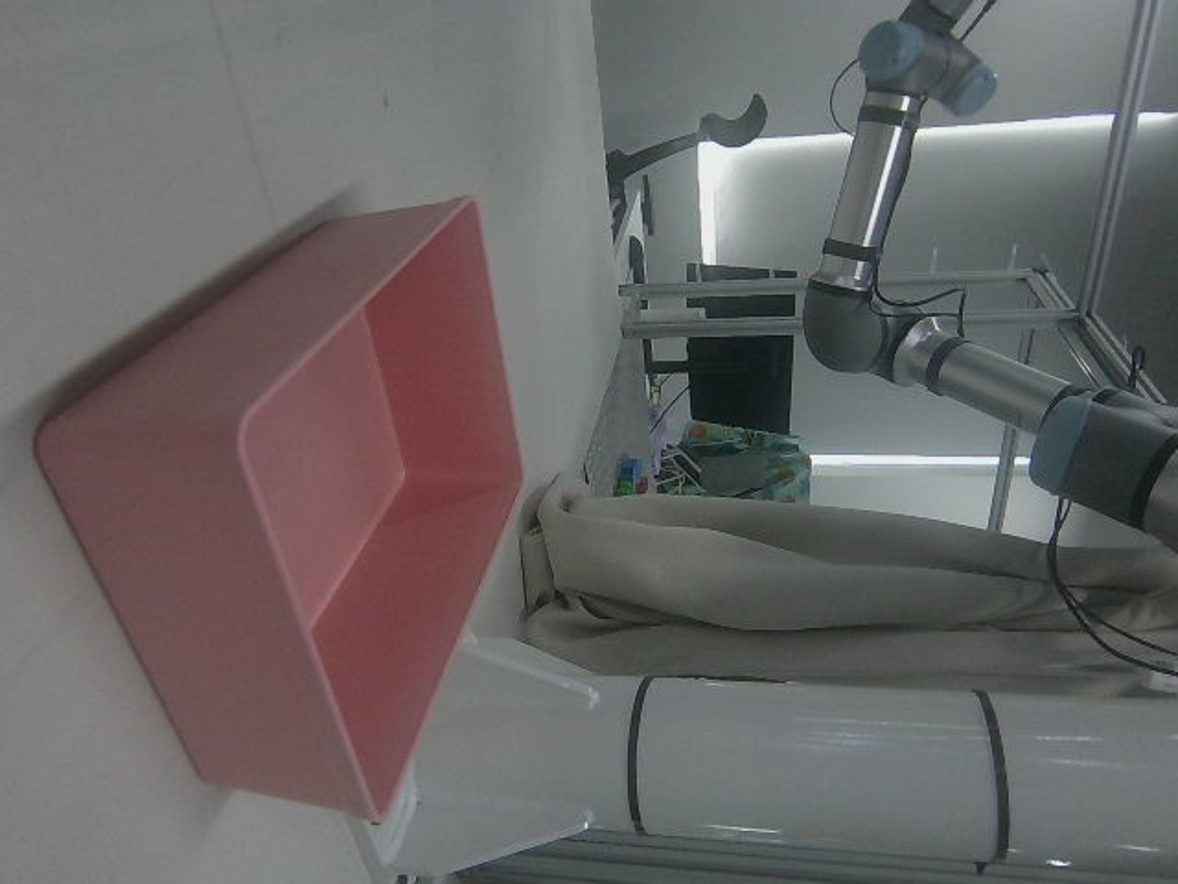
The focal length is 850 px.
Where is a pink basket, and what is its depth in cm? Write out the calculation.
Pixel: (288, 487)
Edge pixels: (234, 290), (436, 685)
Span in the image = sqrt((436 - 234)^2 + (685 - 290)^2) = 444 px
Real span: about 25.5 cm
Distance = focal length * real span / span in the image = 850 * 25.5 / 444 = 48.8 cm
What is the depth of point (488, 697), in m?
0.689
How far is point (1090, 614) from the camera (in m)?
0.997
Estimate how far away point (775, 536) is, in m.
1.099
